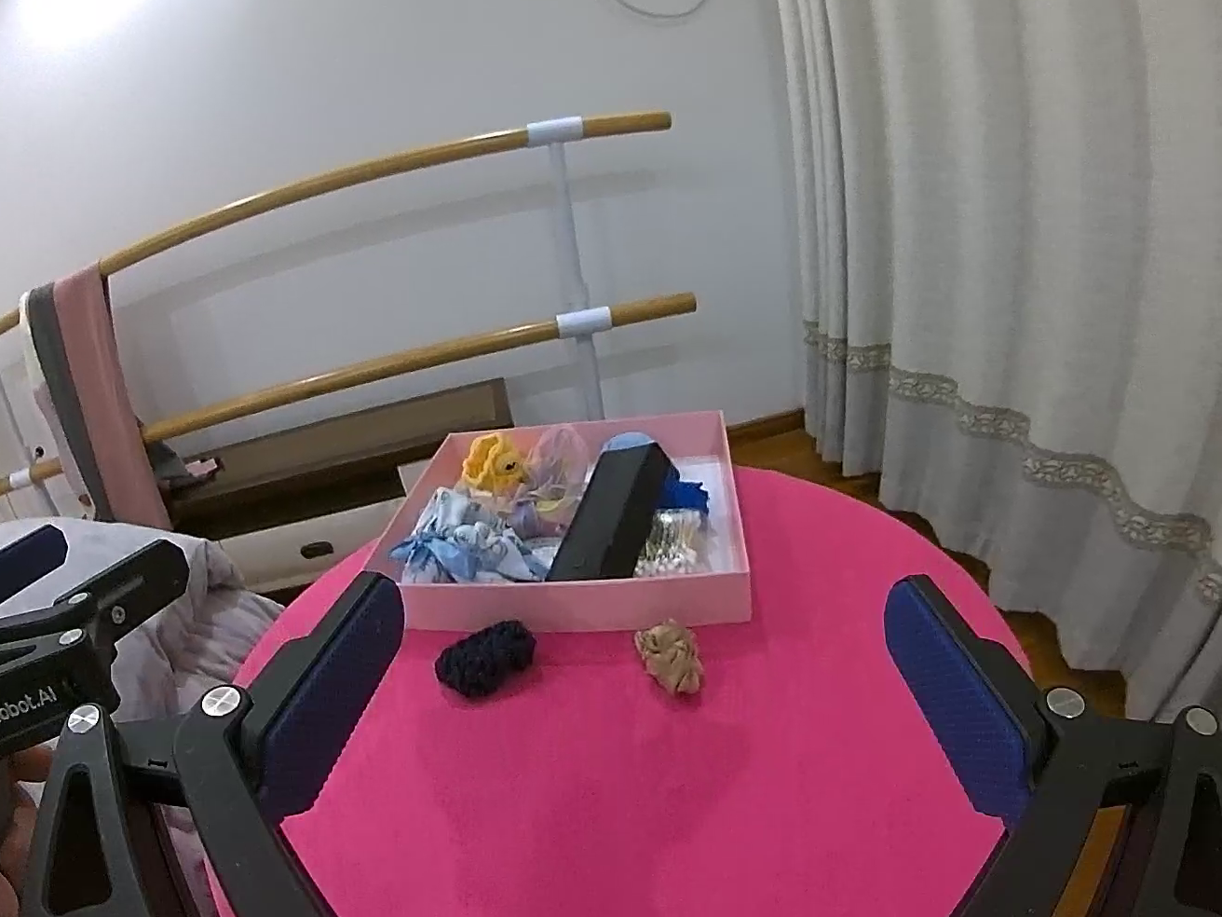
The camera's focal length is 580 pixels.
[INFO] the beige scrunchie near [669, 656] measured width: 1.3in
[INFO] the beige scrunchie near [669, 656] observed depth: 12.9in
[INFO] distance the pink box near [592, 608] to the dark navy scrunchie near [487, 656]: 3.1in
